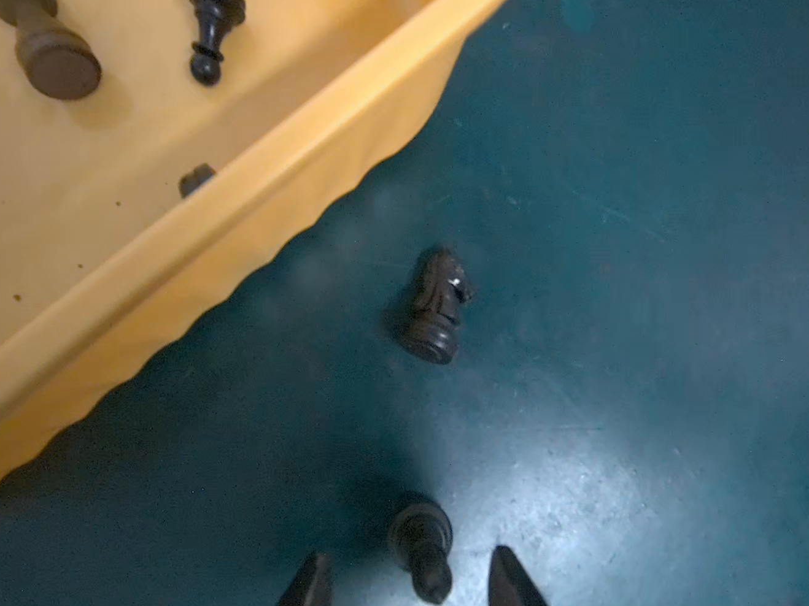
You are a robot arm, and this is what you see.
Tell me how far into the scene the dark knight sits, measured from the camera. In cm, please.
11.5 cm
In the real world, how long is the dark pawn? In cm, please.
2.6 cm
